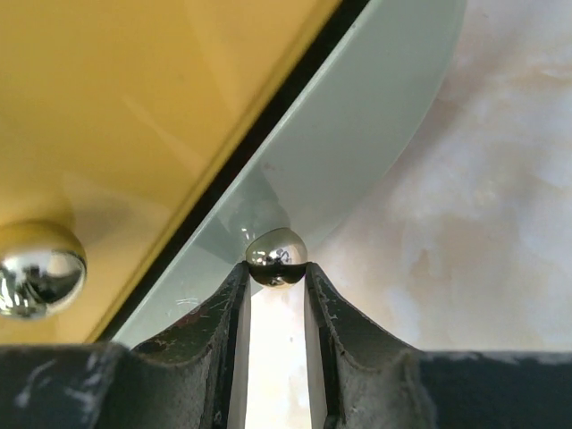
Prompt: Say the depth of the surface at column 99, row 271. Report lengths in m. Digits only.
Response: 0.111

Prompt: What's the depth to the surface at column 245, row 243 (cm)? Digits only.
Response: 13.8

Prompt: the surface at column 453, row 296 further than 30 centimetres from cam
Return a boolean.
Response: false

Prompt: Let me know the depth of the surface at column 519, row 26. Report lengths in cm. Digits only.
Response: 13.8

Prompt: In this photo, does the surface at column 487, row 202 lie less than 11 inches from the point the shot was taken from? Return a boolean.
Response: true

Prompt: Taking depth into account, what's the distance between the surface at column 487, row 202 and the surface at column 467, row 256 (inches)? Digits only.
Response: 0.9

